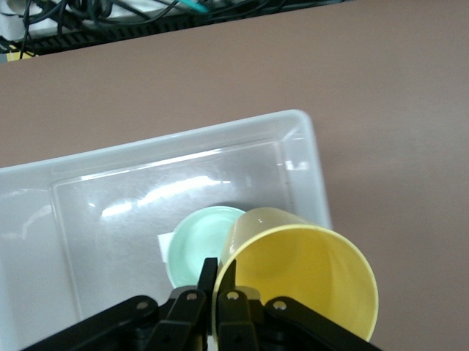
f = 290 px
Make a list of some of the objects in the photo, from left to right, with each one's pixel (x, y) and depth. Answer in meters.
1. clear plastic bin: [83, 235]; 0.357 m
2. mint green cup: [201, 235]; 0.357 m

